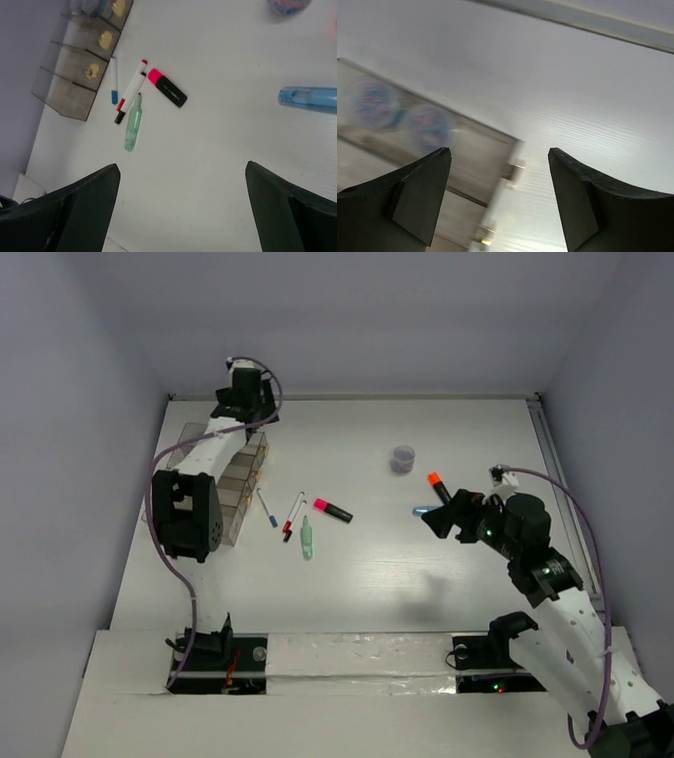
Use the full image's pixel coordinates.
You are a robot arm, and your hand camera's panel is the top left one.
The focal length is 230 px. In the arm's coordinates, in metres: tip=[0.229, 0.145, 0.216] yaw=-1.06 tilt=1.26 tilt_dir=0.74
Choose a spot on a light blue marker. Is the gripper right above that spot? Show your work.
Light blue marker: pixel (325, 100)
Spot straight below the gripper: (272, 190)
Gap right in the picture ≈ 0.079 m
Gap up in the picture ≈ 0.096 m
Picture right, in the arm's axes = (cos(yaw), sin(yaw)) = (cos(-1.06), sin(-1.06)) = (0.489, -0.872)
Picture up, in the arm's axes = (-sin(yaw), cos(yaw)) = (0.872, 0.489)
Move = gap right · picture right + gap up · picture up = 0.079 · (0.489, -0.872) + 0.096 · (0.872, 0.489) = (0.122, -0.022) m
New position = tip + move = (0.229, 0.145) + (0.122, -0.022) = (0.351, 0.123) m
Length of the move = √(0.122² + (-0.022)²) = 0.124 m
Lined up (within 0.02 m)? 0.124 ≥ 0.02, so no
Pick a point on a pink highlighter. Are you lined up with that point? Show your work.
Pink highlighter: pixel (167, 87)
Spot straight below the gripper: (272, 190)
Gap right in the picture ≈ -0.155 m
Gap up in the picture ≈ 0.187 m
Picture right, in the arm's axes = (cos(yaw), sin(yaw)) = (cos(-1.06), sin(-1.06)) = (0.489, -0.872)
Picture up, in the arm's axes = (-sin(yaw), cos(yaw)) = (0.872, 0.489)
Move = gap right · picture right + gap up · picture up = -0.155 · (0.489, -0.872) + 0.187 · (0.872, 0.489) = (0.087, 0.227) m
New position = tip + move = (0.229, 0.145) + (0.087, 0.227) = (0.316, 0.372) m
Length of the move = √(0.087² + 0.227²) = 0.243 m
Lined up (within 0.02 m)? 0.243 ≥ 0.02, so no
